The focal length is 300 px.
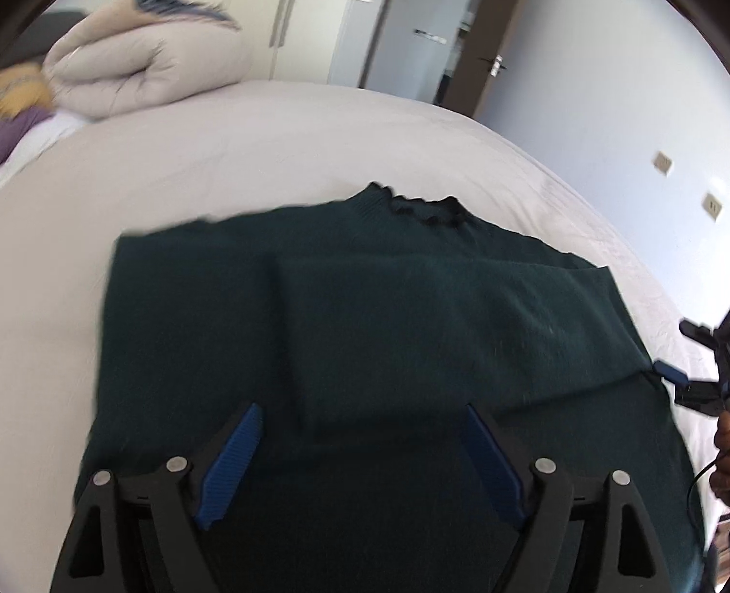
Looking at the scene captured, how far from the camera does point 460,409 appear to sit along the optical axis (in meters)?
0.134

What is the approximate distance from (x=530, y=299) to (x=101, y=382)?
0.909ft

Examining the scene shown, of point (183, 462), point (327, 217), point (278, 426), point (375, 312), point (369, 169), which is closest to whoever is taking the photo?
point (183, 462)

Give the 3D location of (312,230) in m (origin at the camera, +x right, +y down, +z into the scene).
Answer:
(-0.037, -0.047, 0.209)

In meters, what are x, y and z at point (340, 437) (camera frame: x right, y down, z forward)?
(-0.010, 0.058, 0.114)

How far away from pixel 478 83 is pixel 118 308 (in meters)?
2.736

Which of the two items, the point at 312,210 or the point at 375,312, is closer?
the point at 375,312

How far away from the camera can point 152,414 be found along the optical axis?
0.098 metres

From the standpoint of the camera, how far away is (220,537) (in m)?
0.075

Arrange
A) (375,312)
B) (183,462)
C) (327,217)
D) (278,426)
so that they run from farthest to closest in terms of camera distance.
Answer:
1. (327,217)
2. (375,312)
3. (278,426)
4. (183,462)

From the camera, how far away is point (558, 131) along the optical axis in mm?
1461

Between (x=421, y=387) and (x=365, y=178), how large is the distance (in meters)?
0.253

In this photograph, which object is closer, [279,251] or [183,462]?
[183,462]

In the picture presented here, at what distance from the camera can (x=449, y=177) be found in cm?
39.4

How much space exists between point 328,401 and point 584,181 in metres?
2.010

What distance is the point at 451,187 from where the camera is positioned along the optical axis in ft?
1.197

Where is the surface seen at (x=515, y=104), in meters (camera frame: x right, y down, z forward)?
(1.139, -1.481, 1.725)

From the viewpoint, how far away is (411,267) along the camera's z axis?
193 mm

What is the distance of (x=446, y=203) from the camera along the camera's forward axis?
0.980ft

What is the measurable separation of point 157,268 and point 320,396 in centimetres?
12.8

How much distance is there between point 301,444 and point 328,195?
22.4 centimetres

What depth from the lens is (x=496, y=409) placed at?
13.9 centimetres

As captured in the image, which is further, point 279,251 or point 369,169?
point 369,169
